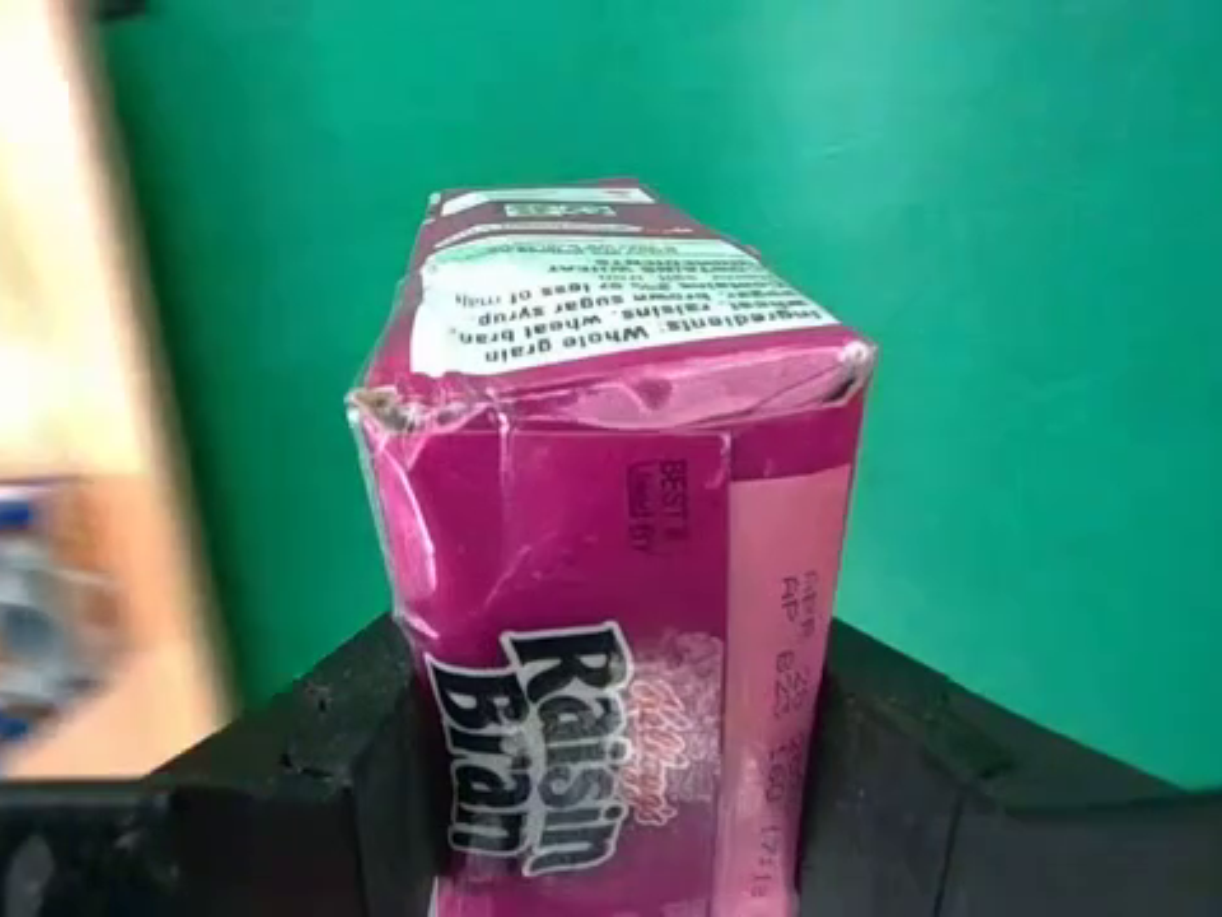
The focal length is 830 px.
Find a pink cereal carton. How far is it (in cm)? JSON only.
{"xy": [604, 406], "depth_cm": 6.5}
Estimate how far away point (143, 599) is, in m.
0.292
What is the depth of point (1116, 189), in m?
0.234
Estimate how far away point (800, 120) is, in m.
0.246
